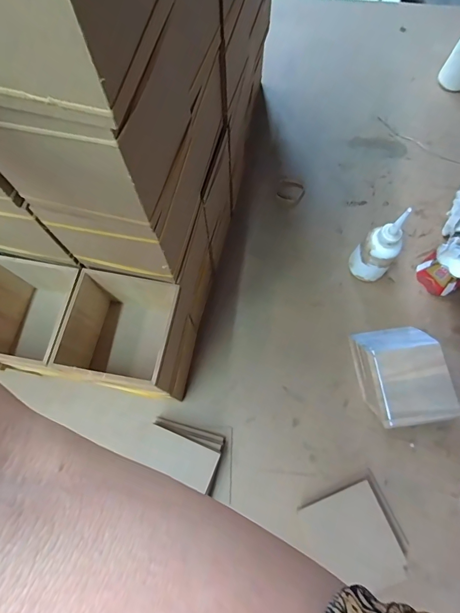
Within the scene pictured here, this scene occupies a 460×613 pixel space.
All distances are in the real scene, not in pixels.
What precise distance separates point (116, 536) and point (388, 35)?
0.949m

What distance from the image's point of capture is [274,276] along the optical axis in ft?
2.039

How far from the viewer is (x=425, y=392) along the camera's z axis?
49.4 centimetres

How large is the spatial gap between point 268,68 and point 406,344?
0.662 m

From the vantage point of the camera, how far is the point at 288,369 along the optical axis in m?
0.577

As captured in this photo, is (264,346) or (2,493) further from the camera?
(264,346)

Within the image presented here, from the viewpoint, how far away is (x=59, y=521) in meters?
0.080

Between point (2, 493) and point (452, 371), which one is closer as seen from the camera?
point (2, 493)

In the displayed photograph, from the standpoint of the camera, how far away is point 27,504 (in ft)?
0.276

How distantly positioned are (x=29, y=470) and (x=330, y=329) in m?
0.544

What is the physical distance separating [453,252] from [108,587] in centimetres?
65.2

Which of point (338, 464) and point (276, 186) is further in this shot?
point (276, 186)

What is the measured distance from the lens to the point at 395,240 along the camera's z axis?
1.689 feet

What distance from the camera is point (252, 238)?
63.9cm

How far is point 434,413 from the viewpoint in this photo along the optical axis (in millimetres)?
489

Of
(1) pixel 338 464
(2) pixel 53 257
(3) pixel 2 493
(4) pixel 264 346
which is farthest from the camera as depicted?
(4) pixel 264 346

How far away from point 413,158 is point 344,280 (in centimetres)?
30.2

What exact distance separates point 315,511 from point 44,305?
477 millimetres

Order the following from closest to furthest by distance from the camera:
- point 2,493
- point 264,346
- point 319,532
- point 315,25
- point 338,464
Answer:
point 2,493 → point 319,532 → point 338,464 → point 264,346 → point 315,25

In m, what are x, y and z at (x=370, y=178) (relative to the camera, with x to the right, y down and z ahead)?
(0.270, -0.246, 0.682)

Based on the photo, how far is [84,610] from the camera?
6.8 cm

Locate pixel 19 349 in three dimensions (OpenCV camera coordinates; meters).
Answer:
(-0.288, 0.059, 0.485)

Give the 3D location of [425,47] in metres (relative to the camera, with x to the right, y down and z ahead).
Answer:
(0.393, -0.520, 0.714)
